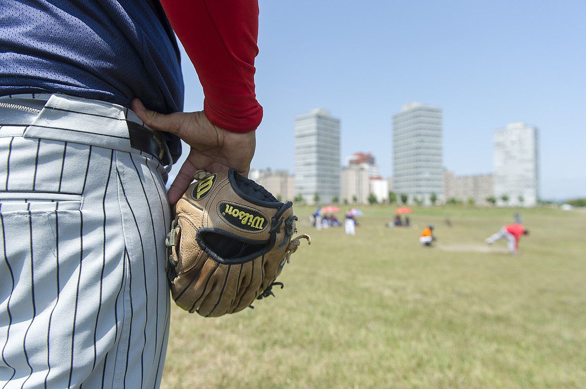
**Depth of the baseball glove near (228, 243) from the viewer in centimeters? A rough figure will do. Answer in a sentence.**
Its depth is about 60 cm.

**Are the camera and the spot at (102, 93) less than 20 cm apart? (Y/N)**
N

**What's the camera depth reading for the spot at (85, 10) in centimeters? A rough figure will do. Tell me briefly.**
Depth: 52 cm.

